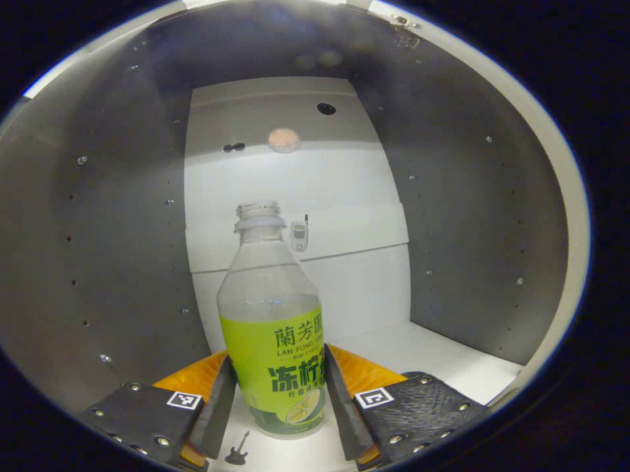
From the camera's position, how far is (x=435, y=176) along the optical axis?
261mm

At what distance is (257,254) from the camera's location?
0.109 metres

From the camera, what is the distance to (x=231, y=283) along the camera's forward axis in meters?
0.103

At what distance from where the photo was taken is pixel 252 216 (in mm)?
113

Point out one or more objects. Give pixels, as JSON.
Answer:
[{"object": "white cabinet floor", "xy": [432, 357]}]

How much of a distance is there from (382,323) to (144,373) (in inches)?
14.21

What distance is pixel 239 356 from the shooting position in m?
0.094

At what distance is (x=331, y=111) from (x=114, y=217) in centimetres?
42.4

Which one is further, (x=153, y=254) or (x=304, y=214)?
(x=304, y=214)

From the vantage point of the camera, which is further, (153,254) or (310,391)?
(153,254)

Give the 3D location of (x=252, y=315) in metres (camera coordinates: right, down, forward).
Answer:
(-0.029, 0.044, 0.092)

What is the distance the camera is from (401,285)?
0.349m

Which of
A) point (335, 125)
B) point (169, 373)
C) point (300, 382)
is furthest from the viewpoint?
point (335, 125)

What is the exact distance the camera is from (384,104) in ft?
1.018

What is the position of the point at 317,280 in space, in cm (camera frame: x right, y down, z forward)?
(0.6, 7.7, 31.8)

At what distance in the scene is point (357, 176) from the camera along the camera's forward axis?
0.351 meters

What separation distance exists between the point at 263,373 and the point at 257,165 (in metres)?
0.324

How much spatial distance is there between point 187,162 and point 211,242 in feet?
0.569
